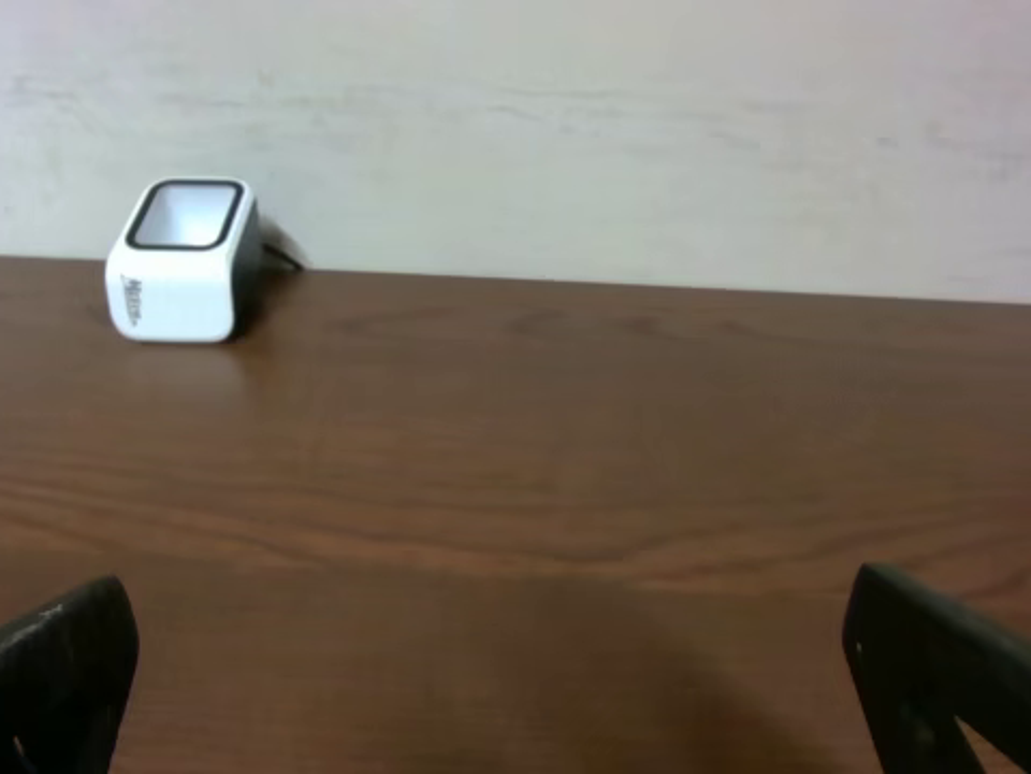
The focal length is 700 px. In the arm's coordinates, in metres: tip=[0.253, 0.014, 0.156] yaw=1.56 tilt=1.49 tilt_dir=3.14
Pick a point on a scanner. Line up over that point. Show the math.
Scanner: pixel (185, 256)
Spot straight below the gripper: below the image
Error right in the image ≈ -0.204 m
Error up in the image ≈ 0.388 m
Image right, in the arm's axes = (cos(yaw), sin(yaw)) = (cos(1.56), sin(1.56)) = (0.011, 1.000)
Image up, in the arm's axes = (-sin(yaw), cos(yaw)) = (-1.000, 0.011)
Move = error right * image right + error up * image up = -0.204 * (0.011, 1.000) + 0.388 * (-1.000, 0.011) = (-0.390, -0.200) m
New position = tip + move = (0.253, 0.014) + (-0.390, -0.200) = (-0.137, -0.186) m
Length of the move = sqrt((-0.390)^2 + (-0.200)^2) = 0.438 m
Lined up before moving (within 0.02 m)? 0.438 >= 0.02, so no
